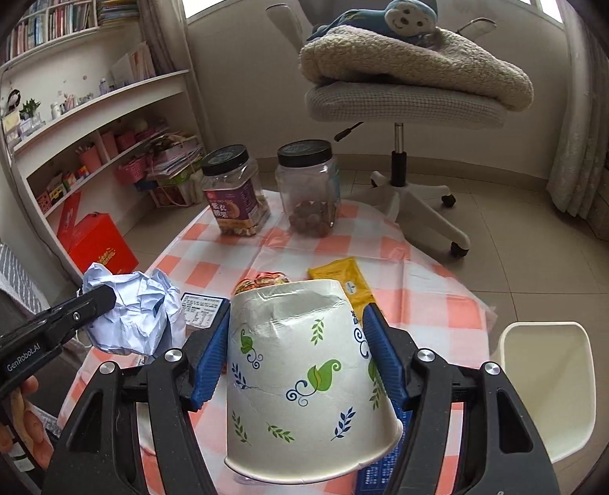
Q: Looking at this photo, what's the depth of pixel (366, 379)?
A: 8.1cm.
Q: which one is more distant pixel (270, 412) or pixel (296, 93)
A: Pixel (296, 93).
Q: What's the z-distance of pixel (402, 252) from the camera?
A: 37.5cm.
Q: How much distance separates the camera from pixel (192, 137)?
A: 115.2cm.
Q: Now find how far pixel (366, 379) is from pixel (402, 252).
A: 32.7cm.
Q: From the camera, how far is pixel (440, 74)?
A: 31.2cm.
Q: How far is pixel (495, 230) from me, looking through this camera?
A: 73.3cm.
